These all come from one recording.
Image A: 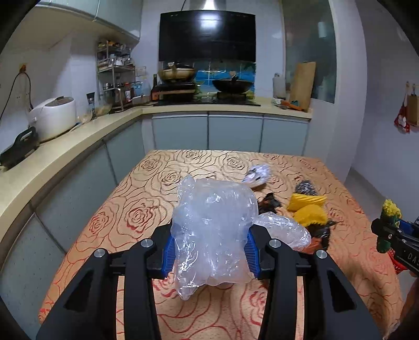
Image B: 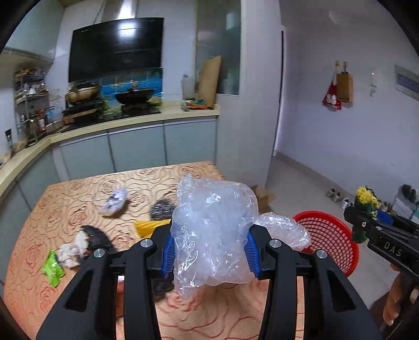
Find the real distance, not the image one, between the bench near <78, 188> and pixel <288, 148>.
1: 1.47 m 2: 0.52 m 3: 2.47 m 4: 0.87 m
3
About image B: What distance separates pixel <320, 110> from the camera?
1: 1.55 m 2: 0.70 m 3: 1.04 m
1
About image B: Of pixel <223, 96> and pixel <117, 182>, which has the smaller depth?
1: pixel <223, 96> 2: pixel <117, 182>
2
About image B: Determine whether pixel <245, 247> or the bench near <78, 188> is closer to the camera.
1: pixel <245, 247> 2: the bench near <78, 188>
1
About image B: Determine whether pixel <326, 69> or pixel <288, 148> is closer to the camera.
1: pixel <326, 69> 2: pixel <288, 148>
1
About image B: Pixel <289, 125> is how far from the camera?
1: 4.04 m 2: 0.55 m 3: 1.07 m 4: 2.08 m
4
